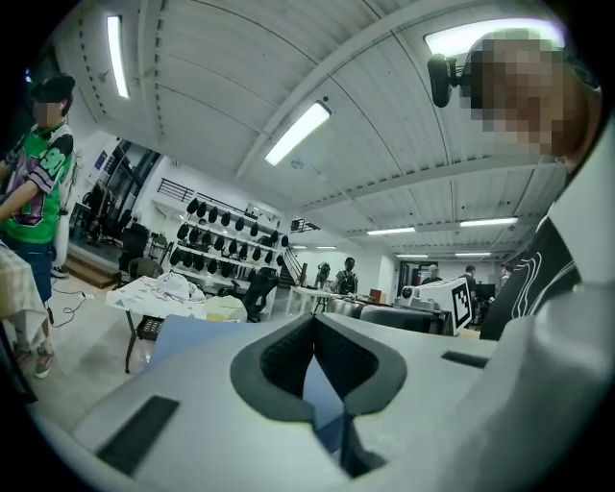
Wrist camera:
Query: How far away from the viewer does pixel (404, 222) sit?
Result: approximately 338 centimeters
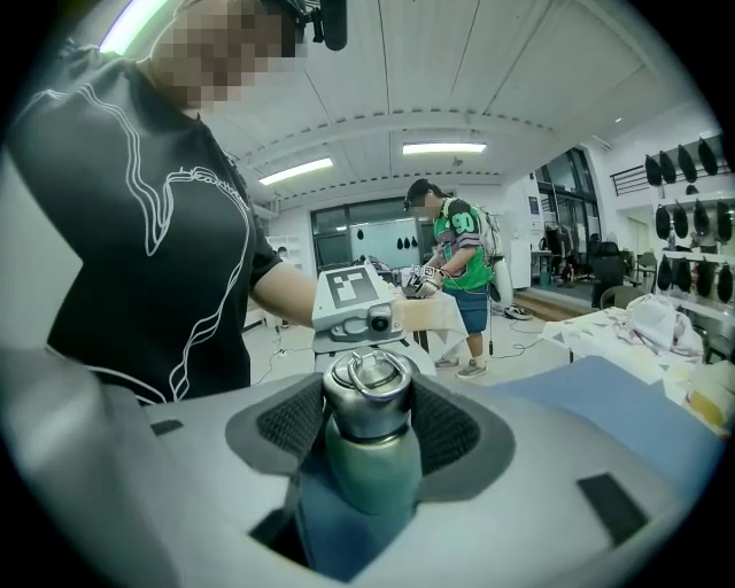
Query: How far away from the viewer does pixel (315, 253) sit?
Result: approximately 413 centimeters
